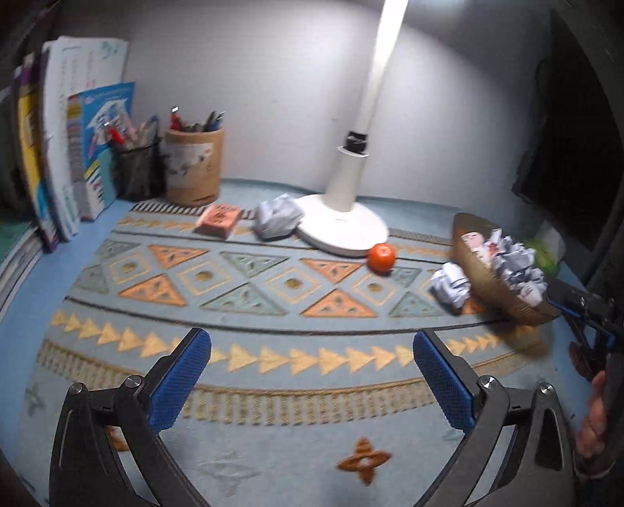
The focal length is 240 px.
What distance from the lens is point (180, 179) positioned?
12.24 inches

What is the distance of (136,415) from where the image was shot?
1.73 inches

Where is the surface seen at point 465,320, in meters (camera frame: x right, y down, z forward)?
(0.207, 0.089, 0.270)

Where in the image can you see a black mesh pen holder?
(139,169)

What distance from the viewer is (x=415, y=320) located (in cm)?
25.7

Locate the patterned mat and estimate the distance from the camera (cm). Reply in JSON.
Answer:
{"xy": [250, 289], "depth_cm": 24.6}

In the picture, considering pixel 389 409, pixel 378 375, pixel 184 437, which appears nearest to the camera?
pixel 184 437

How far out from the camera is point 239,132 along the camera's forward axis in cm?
36.6

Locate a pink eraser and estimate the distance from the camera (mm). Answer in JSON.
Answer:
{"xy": [219, 220], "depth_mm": 296}

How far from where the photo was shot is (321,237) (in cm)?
31.9

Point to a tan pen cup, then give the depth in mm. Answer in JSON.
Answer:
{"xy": [194, 167], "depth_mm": 306}

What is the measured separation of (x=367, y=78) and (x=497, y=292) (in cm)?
33.6

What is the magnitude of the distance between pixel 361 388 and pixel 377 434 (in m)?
0.045

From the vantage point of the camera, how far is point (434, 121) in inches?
14.66

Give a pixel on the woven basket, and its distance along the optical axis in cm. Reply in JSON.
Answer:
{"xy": [484, 269], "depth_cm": 25.4}

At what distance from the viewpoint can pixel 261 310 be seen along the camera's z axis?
228 mm

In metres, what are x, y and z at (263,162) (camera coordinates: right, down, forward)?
(-0.087, -0.162, 0.406)

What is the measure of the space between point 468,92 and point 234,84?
1.445 ft

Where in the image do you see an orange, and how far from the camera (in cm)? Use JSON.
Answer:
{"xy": [381, 257], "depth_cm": 29.7}

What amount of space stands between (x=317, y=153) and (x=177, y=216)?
258mm

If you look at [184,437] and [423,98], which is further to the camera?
[423,98]

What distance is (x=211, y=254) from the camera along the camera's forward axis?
0.898 ft

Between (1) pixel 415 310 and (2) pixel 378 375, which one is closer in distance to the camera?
(2) pixel 378 375
